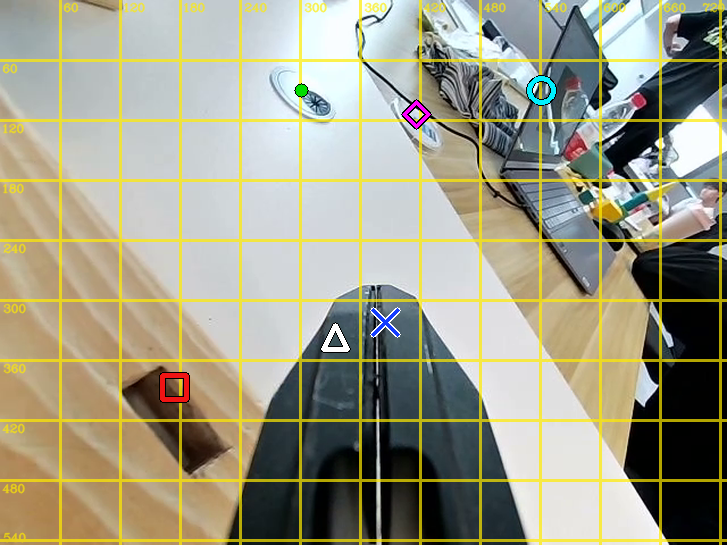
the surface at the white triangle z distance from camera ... 3 inches.
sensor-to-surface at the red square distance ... 5 inches.
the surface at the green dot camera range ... 13 inches.
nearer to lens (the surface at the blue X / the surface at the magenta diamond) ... The surface at the blue X.
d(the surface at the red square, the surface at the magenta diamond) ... 20 inches.
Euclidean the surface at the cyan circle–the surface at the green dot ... 17 inches.
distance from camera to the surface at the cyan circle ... 22 inches.
